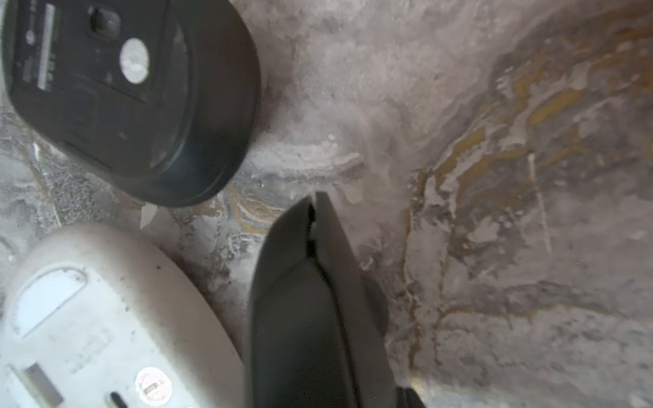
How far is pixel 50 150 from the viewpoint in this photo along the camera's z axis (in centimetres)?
14.6

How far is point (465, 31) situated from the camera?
9.1cm

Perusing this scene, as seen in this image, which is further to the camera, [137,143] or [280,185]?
[280,185]

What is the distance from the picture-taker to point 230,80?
0.087 m

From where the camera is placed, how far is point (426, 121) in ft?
0.317

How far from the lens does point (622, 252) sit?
85 millimetres

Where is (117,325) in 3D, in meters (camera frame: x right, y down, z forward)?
(-0.063, 0.035, 0.105)

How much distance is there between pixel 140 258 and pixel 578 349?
0.436 feet

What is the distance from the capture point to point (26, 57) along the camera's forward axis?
10.7 centimetres

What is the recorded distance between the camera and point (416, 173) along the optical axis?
0.326 ft

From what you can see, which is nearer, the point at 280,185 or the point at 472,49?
the point at 472,49

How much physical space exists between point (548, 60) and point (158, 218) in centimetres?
13.6

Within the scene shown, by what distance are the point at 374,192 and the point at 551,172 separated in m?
0.048

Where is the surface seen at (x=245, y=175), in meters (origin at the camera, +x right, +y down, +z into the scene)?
(-0.028, -0.009, 0.118)

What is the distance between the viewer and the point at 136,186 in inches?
3.76

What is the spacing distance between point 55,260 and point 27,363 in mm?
35
